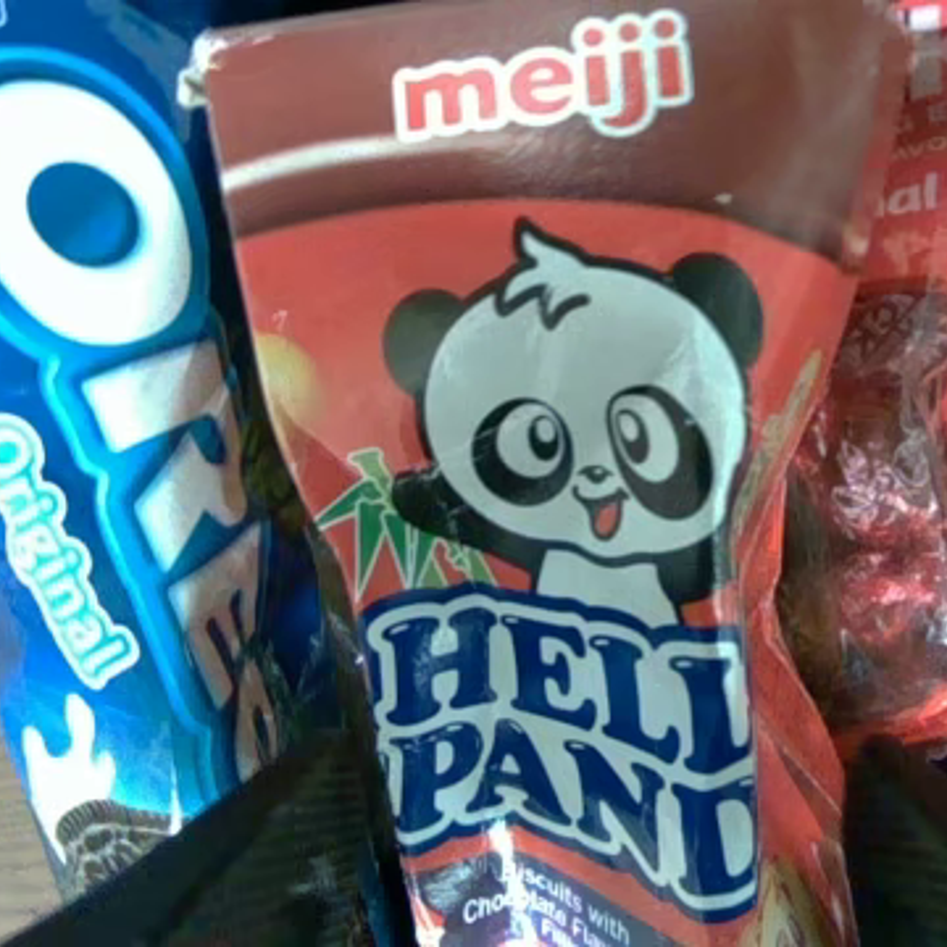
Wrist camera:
After the wrist spins the camera half a turn around its viewing axis, where would the blue Oreo pack near (30, 153) be relative to the packet near (551, 227): right or left?
A) left
B) right
=> B
If a finger tracing straight across the picture must touch the packet near (551, 227) before the blue Oreo pack near (30, 153), does it start from the left or right?
A) right
B) left
=> A
